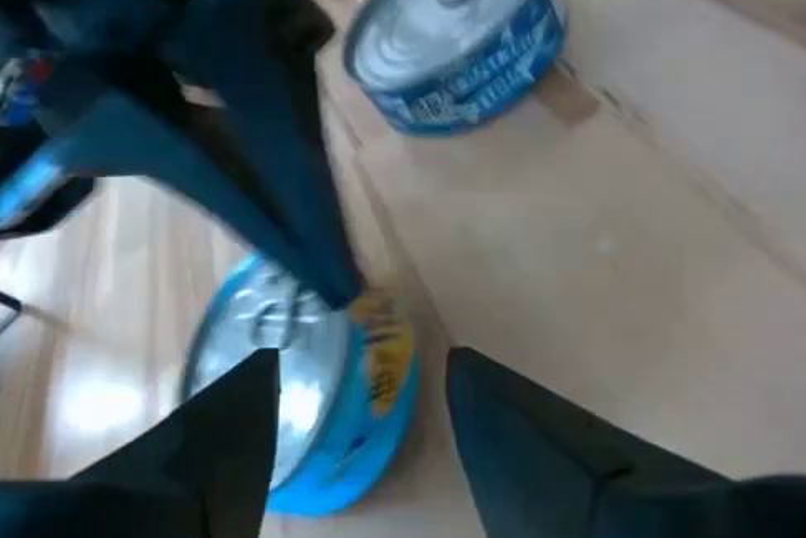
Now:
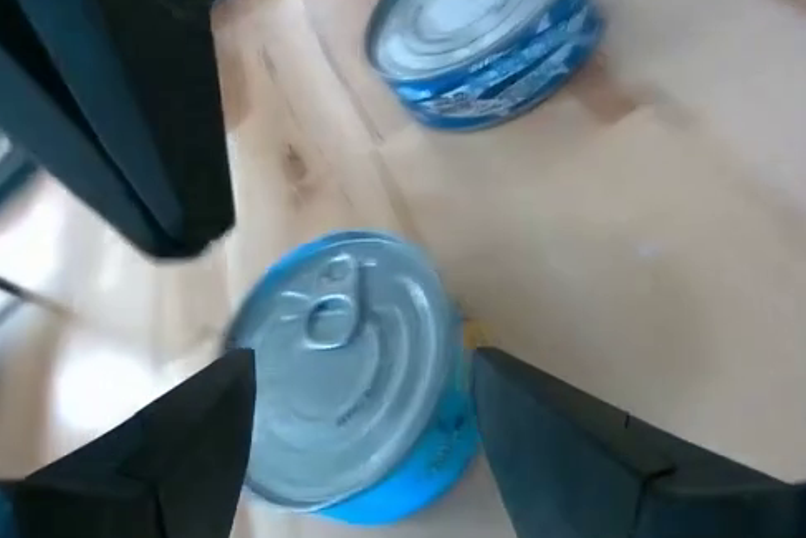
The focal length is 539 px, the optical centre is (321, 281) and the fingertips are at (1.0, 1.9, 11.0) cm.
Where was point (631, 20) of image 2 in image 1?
[590, 31]
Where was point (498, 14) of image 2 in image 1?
[465, 25]
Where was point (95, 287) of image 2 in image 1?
[90, 297]
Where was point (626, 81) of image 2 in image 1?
[587, 87]
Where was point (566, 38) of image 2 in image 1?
[528, 47]
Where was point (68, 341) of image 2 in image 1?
[65, 354]
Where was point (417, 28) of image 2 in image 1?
[392, 41]
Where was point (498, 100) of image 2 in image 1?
[468, 106]
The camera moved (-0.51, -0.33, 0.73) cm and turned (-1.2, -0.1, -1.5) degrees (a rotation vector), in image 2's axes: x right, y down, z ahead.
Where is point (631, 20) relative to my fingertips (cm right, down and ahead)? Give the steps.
Match in image 1: (590, 31)
Lens distortion: small
Corrected for the turn = (590, 31) rotated by (1.2, 0.1, 1.5) degrees = (601, 24)
Disparity in x = 601 - 631 = -30 px
Pixels from centre = 601 - 321 = 280 px
Depth = (focal length * move right - pixels from centre * move ahead) / disparity = (539 * (-0.51) - 280 * 0.73) / (-30) = (-274.89 - 204.4) / (-30) = -479.29 / (-30) = 16.0 cm
Right of the camera ≈ 9.4 cm
Down from the camera ≈ -7.9 cm
Offset = (right, down, depth) - fingertips = (9.4, -7.9, 16.0) - (1.0, 1.9, 11.0) = (8.4, -9.8, 5.0) cm
Is that point where the fingertips would close? no
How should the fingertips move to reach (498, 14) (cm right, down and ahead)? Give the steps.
Match in image 1: (465, 25)
Lens distortion: small
Corrected for the turn = (465, 25) rotated by (1.2, 0.1, 1.5) degrees = (474, 15)
Disparity in x = 474 - 498 = -24 px
Pixels from centre = 474 - 321 = 153 px
Depth = (focal length * move right - pixels from centre * move ahead) / disparity = (539 * (-0.51) - 153 * 0.73) / (-24) = (-274.89 - 111.69) / (-24) = -386.58 / (-24) = 16.1 cm
Right of the camera ≈ 5.4 cm
Down from the camera ≈ -8.1 cm
Offset = (right, down, depth) - fingertips = (5.4, -8.1, 16.1) - (1.0, 1.9, 11.0) = (4.4, -10.0, 5.1) cm
Is that point where the fingertips would close? no
